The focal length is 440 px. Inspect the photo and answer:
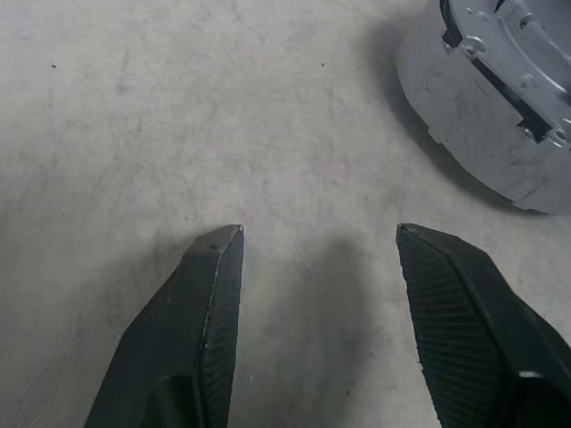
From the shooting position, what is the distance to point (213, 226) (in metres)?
0.110

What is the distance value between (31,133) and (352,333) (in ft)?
0.312

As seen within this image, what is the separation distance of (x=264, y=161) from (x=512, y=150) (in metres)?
0.072

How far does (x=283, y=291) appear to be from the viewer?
0.349 feet

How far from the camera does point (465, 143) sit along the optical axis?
0.443ft

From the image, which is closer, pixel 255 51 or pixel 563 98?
pixel 563 98

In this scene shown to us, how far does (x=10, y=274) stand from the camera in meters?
0.090

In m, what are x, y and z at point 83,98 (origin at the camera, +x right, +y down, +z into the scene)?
(-0.056, -0.032, 0.116)

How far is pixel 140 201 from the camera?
107mm

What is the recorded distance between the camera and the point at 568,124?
0.386 ft

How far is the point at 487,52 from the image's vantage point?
12.3cm

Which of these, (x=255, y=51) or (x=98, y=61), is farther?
(x=255, y=51)

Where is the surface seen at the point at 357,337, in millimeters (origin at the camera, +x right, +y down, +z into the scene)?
(18, 30, 107)

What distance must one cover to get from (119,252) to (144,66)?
0.201 feet

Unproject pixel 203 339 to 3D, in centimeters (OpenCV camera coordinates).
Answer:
(-1.2, 1.9, 6.4)

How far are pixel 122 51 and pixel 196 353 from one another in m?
0.104

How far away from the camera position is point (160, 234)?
0.343 ft

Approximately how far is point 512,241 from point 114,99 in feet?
0.427

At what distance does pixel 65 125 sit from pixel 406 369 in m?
0.107

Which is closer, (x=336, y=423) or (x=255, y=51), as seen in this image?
(x=336, y=423)

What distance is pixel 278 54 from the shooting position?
15.0 cm

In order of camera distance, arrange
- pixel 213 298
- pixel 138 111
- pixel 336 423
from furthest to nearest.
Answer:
pixel 138 111
pixel 336 423
pixel 213 298

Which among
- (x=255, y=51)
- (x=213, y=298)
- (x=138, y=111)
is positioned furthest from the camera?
(x=255, y=51)
